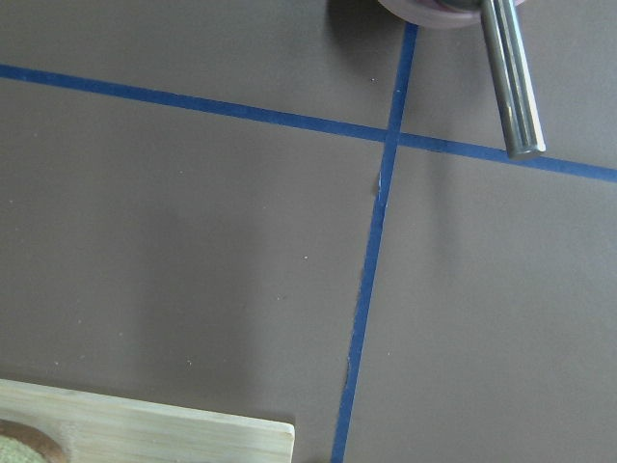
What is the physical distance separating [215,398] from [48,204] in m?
0.201

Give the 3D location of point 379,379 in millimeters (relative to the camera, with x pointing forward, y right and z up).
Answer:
(355, 55, -119)

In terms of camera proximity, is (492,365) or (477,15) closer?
(477,15)

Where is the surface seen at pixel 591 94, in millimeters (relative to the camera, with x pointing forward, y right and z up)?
(348, 221, 107)

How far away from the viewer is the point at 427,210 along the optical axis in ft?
1.149

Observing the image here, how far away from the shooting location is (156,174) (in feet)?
1.139

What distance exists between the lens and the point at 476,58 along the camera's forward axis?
346 mm

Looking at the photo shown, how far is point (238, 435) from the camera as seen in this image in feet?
1.134

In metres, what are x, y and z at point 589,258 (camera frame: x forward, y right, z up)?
(0.353, 0.222, -0.023)

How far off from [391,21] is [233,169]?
167 mm

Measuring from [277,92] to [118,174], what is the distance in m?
0.139

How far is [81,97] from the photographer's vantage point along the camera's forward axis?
0.345m

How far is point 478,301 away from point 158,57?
31.4cm

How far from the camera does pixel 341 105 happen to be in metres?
0.347

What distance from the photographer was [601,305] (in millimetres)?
354

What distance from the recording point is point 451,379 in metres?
0.355

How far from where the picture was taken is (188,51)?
34.4 centimetres

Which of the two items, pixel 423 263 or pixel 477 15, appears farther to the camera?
pixel 423 263

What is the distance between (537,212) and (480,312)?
0.090 m

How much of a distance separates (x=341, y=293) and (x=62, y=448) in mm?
247
